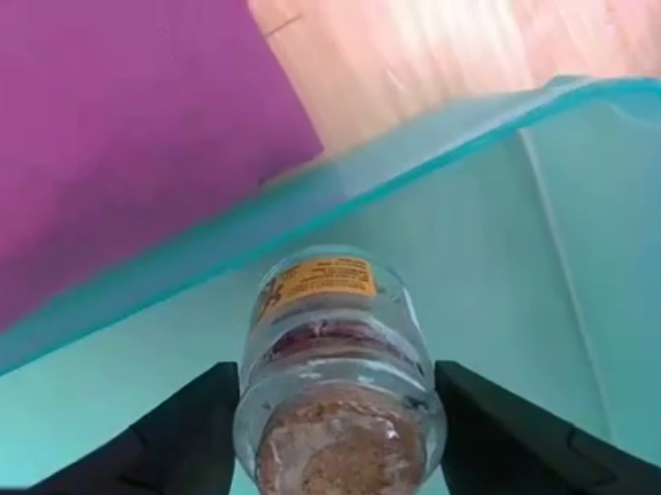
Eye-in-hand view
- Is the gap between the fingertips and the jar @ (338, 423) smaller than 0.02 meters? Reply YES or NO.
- NO
